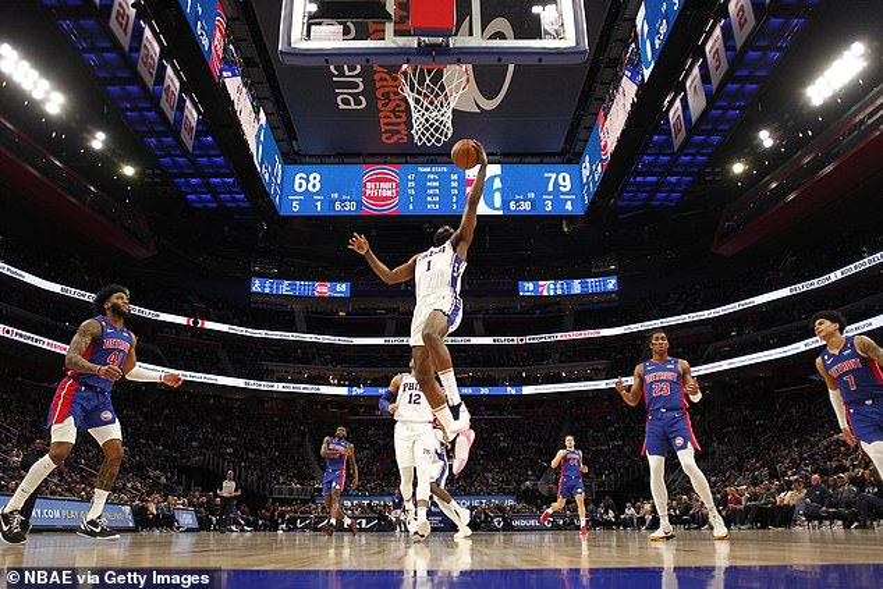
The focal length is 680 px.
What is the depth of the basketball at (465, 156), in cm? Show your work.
Edge pixels: (465, 138), (465, 170)
True size ≈ 25.6 cm
Size in pixels = 170 - 138 = 32 px
Distance = focal length * true size / size in pixels = 680 * 25.6 / 32 = 544.0 cm
